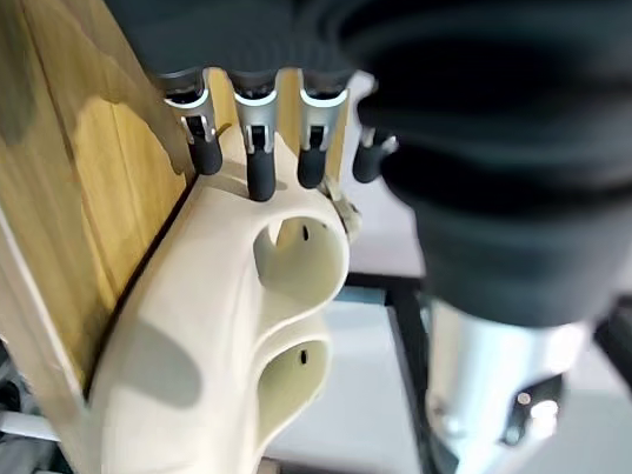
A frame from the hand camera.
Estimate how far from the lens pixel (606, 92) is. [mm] around 41 millimetres
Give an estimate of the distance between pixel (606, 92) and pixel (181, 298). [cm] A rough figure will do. around 12 centimetres
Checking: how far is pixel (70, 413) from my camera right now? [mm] around 104 millimetres
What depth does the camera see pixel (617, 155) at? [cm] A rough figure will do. around 4 centimetres
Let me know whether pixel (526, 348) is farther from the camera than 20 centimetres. no
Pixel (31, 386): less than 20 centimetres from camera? yes
